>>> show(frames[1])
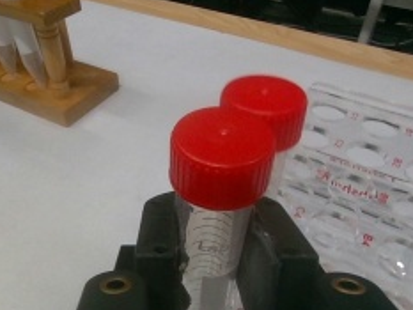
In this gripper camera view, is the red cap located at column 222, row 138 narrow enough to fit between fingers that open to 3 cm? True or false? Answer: true
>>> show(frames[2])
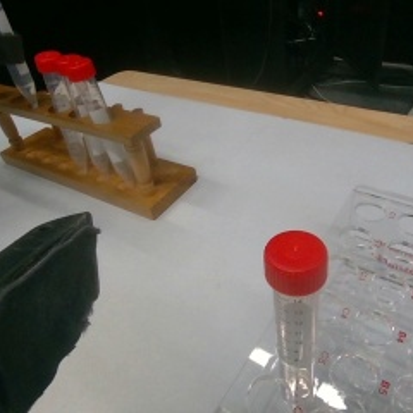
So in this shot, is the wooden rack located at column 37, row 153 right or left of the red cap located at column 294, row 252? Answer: left
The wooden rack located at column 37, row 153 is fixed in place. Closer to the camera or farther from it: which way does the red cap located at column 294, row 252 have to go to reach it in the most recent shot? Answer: farther
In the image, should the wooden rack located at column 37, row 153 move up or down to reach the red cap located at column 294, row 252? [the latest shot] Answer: down
